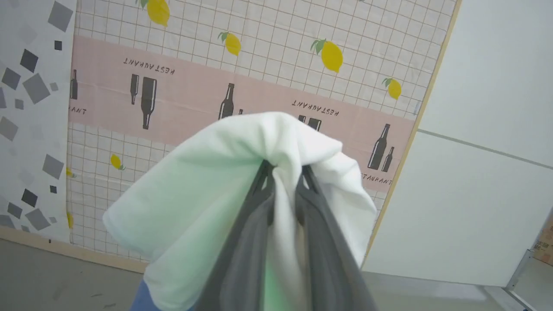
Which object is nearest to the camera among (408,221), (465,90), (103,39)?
(103,39)

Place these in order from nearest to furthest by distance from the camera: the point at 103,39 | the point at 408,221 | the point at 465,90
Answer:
1. the point at 103,39
2. the point at 465,90
3. the point at 408,221

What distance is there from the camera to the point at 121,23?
0.656m

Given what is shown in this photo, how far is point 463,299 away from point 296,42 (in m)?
1.661

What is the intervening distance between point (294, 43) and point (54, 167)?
38.42 inches

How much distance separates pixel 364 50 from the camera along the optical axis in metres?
0.701

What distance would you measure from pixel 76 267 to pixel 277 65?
3.702ft

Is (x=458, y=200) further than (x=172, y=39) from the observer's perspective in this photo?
Yes

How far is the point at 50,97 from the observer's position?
701mm

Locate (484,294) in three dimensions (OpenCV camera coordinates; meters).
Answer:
(1.295, 0.905, 1.217)

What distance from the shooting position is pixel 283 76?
71.4cm

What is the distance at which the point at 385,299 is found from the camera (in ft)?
3.459

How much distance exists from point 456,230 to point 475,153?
1.386 feet

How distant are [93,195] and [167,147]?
1.208 feet

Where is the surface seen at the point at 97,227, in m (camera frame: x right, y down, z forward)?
(-0.704, 0.320, 0.827)

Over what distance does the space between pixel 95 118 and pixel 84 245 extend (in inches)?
21.33

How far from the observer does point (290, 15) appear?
26.24 inches

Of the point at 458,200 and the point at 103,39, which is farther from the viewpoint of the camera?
the point at 458,200

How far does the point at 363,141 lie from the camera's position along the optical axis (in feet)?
2.548

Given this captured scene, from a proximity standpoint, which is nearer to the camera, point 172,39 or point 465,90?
point 172,39

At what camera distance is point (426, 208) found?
41.24 inches

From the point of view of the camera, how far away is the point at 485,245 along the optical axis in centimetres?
111.8

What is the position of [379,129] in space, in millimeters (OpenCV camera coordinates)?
(380, -66, 768)
